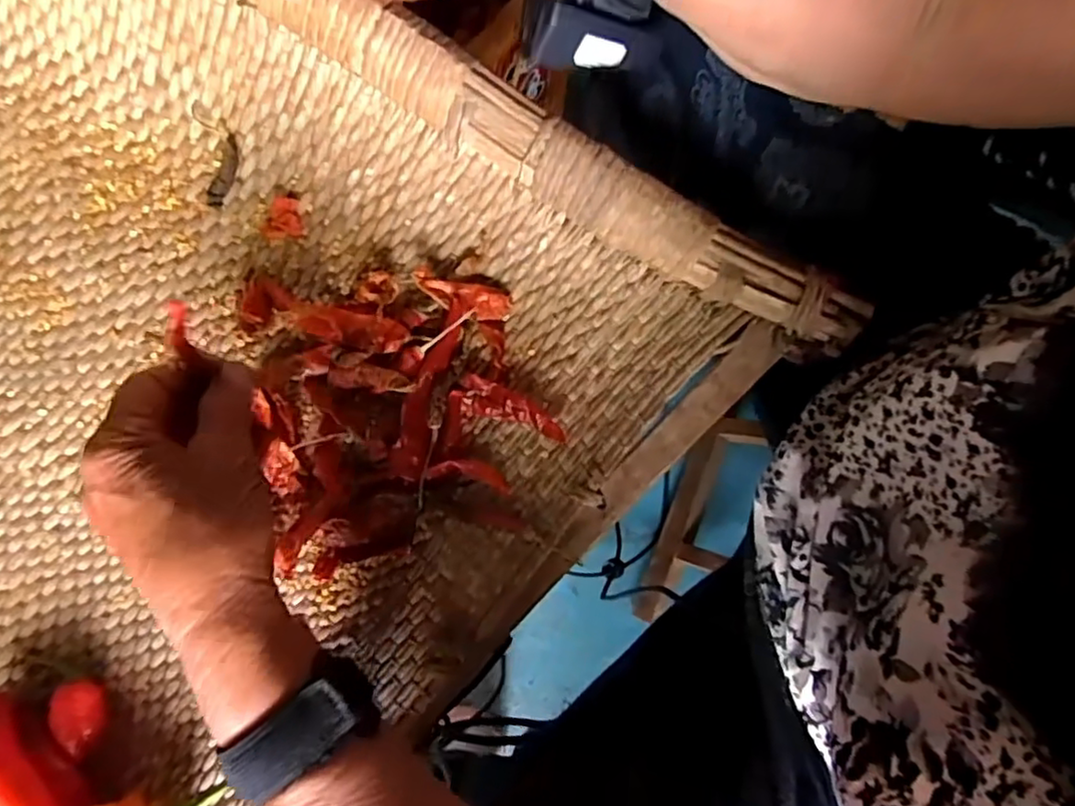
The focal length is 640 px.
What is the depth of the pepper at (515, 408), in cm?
35.8
